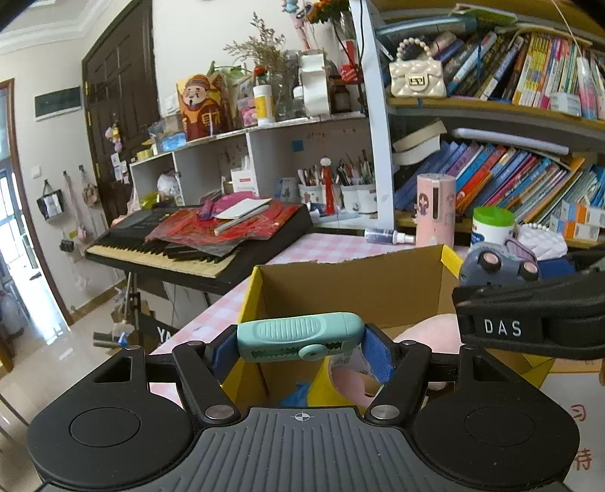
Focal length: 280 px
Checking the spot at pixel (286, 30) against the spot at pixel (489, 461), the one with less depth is the spot at pixel (489, 461).
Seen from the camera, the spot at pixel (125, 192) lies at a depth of 68.4 inches.
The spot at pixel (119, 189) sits 69.7 inches from the camera.
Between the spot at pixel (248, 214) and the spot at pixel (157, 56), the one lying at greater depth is the spot at pixel (157, 56).
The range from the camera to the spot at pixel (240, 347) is 5.2 inches.
